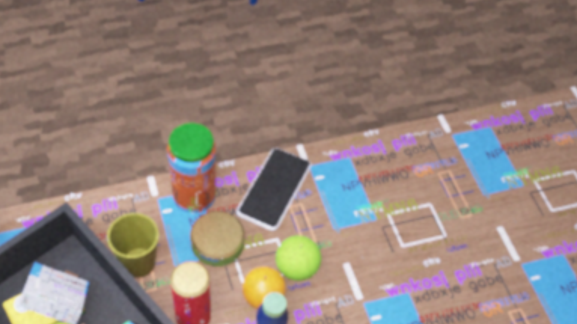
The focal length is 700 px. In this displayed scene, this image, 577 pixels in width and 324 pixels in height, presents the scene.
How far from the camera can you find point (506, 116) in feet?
4.24

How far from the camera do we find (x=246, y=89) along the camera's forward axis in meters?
2.20

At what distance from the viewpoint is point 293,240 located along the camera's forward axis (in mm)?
1039

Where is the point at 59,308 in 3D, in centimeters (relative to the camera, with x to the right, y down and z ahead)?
(-31.7, 20.1, 92.7)

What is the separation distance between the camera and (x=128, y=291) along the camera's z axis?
0.98m

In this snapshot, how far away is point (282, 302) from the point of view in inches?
35.48

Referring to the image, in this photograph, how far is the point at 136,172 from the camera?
6.518ft

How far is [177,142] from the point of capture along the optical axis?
101.0 centimetres

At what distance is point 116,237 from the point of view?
3.328 ft

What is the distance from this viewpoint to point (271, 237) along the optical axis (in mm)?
1106
